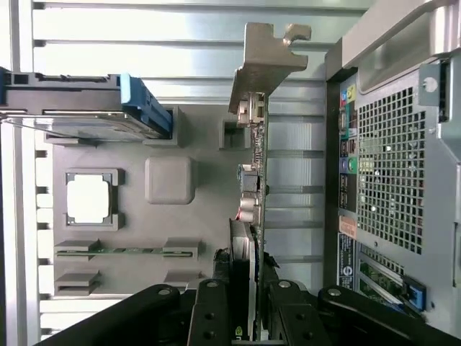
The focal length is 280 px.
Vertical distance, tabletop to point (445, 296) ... 16 centimetres
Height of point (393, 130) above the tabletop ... 11 centimetres
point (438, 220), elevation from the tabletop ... 16 centimetres
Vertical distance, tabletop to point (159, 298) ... 22 centimetres
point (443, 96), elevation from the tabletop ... 15 centimetres
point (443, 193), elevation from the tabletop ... 16 centimetres
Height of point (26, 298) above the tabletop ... 0 centimetres
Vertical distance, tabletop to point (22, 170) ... 0 centimetres
